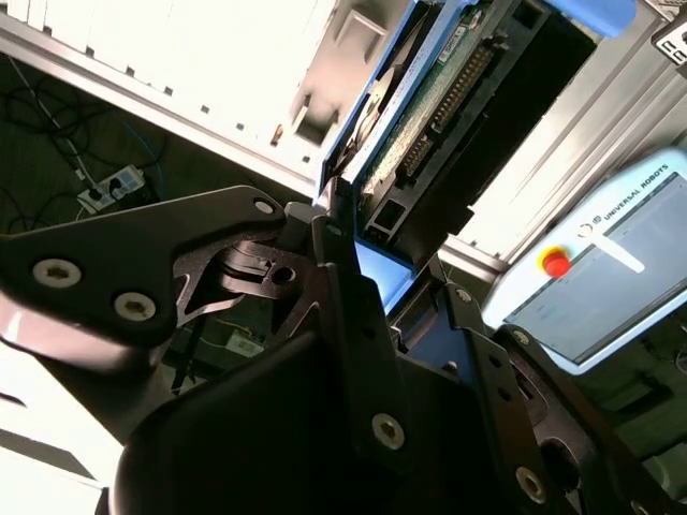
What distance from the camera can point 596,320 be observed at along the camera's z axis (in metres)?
0.576

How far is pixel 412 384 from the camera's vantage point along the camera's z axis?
0.087 meters

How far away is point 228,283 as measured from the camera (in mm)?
106

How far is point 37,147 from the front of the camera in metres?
1.317

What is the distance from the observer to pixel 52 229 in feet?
0.240

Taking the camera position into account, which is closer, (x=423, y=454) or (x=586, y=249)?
(x=423, y=454)

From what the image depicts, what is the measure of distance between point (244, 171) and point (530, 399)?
1.348 meters

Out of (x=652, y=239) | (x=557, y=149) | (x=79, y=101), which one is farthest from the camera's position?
(x=79, y=101)

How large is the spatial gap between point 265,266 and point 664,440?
108.59 inches

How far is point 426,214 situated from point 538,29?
0.189 feet

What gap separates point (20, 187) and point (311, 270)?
166.8 cm

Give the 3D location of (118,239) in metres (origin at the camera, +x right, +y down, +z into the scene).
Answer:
(-0.041, -0.003, 0.078)

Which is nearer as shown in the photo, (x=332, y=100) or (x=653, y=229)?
(x=332, y=100)

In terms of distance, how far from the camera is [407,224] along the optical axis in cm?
13.7

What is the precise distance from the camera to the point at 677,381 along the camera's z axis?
1.887 metres

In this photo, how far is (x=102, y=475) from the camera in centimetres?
6.6

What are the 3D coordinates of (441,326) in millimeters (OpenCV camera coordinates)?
(28, 20, 118)

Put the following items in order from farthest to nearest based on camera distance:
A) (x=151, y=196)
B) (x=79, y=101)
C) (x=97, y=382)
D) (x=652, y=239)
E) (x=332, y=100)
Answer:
(x=151, y=196)
(x=79, y=101)
(x=652, y=239)
(x=332, y=100)
(x=97, y=382)

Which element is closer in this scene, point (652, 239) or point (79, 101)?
point (652, 239)

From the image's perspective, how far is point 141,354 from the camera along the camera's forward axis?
0.216ft

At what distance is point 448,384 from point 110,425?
0.211 feet

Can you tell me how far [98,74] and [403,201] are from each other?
16.93 inches

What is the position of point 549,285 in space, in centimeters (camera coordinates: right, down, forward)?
(26.6, 3.9, 54.4)
